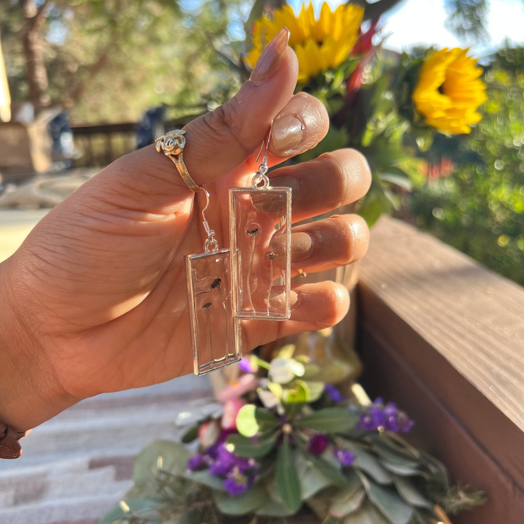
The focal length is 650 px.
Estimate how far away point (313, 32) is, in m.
0.26
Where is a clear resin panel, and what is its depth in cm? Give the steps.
Pixel: (261, 251)
Edge pixels: (259, 188), (263, 318)
Apparent span = sqrt((263 - 259)^2 + (318 - 188)^2) = 130 px
Actual span ≈ 4.5 cm
Depth = focal length * actual span / apparent span = 650 * 4.5 / 130 = 22.5 cm
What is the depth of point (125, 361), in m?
0.26
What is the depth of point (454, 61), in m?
0.26
